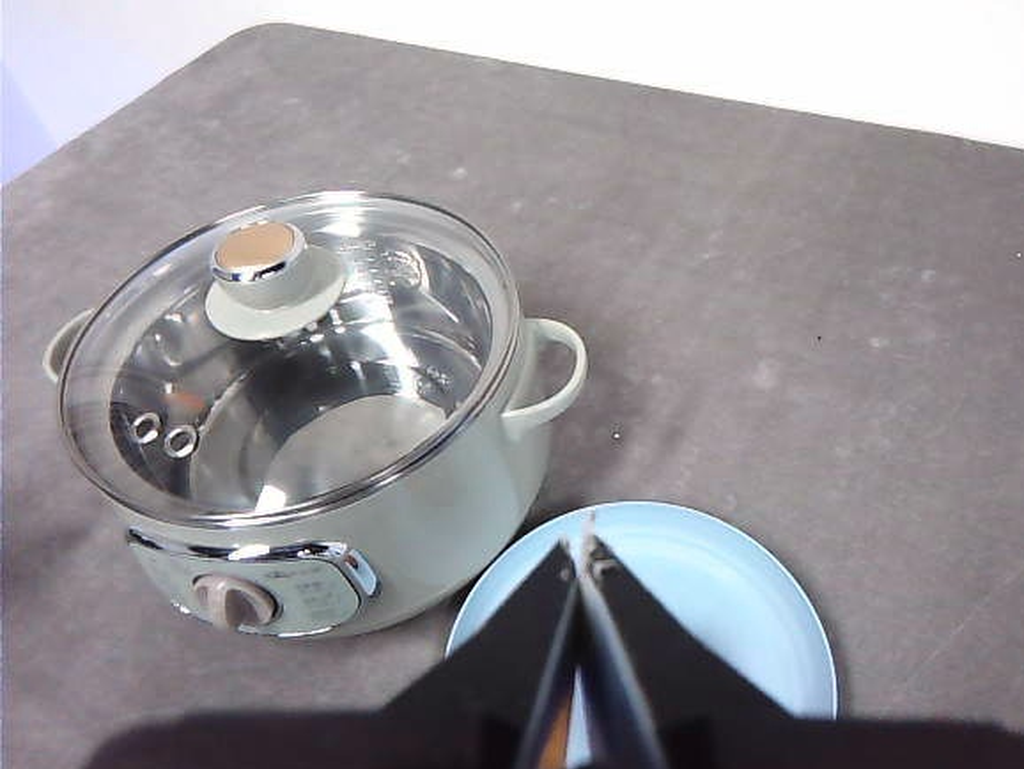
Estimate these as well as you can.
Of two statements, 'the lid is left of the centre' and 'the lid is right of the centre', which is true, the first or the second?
the first
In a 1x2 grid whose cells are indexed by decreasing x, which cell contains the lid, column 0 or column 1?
column 1
